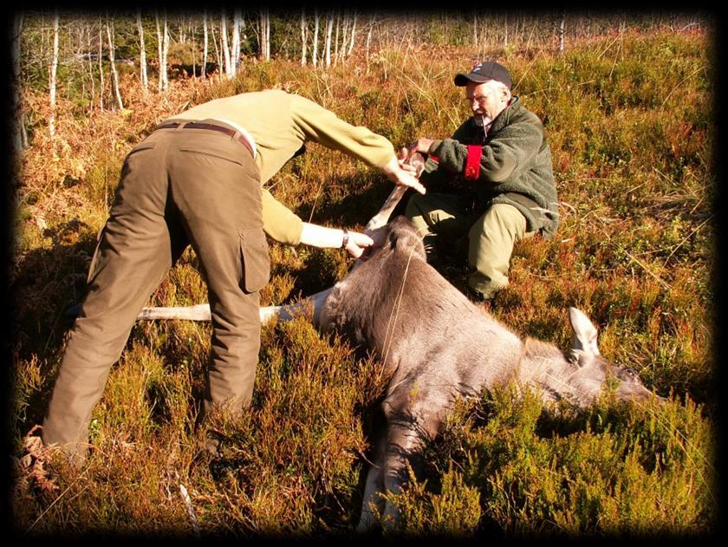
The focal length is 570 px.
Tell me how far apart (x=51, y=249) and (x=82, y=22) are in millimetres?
19341

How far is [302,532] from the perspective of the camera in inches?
121

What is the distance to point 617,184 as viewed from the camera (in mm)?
6301

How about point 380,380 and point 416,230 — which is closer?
point 380,380

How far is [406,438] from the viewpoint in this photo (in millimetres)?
3566

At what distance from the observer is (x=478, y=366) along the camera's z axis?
4.03 m

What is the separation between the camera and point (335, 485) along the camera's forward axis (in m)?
3.38

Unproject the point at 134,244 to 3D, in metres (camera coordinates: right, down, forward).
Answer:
(-1.38, -0.18, 3.44)

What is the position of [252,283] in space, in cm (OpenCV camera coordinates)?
(-68, 6, 349)

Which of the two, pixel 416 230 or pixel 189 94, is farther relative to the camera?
pixel 189 94

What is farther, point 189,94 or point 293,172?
point 189,94

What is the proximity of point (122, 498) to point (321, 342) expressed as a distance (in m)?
1.68

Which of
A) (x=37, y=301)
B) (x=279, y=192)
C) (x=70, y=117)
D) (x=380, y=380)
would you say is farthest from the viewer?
(x=70, y=117)

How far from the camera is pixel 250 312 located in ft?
11.8

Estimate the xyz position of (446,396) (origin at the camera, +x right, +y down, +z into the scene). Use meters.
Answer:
(0.56, 0.83, 3.87)

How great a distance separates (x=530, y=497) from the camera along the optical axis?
284 cm

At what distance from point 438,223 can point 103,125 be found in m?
5.43

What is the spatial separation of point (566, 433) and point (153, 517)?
7.98ft

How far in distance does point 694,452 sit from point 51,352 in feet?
15.0

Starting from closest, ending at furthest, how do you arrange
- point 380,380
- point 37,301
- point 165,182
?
1. point 165,182
2. point 380,380
3. point 37,301

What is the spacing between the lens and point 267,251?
355 cm

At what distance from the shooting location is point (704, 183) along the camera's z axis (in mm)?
6094

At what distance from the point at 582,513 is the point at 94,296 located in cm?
295
